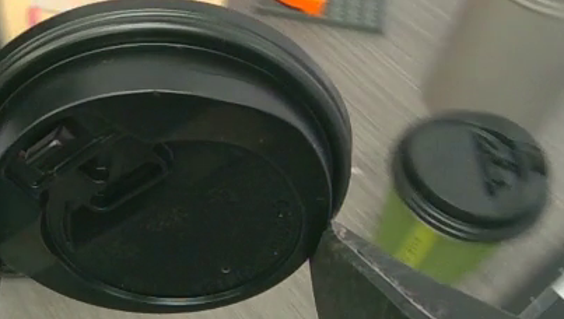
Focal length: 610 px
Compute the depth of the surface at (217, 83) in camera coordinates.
10.6 centimeters.
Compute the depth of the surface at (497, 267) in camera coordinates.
47.0 centimeters.
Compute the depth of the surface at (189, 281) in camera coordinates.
13.5 centimeters.
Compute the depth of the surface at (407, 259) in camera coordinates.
40.9 centimeters.
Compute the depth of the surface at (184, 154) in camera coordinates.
11.1 centimeters.
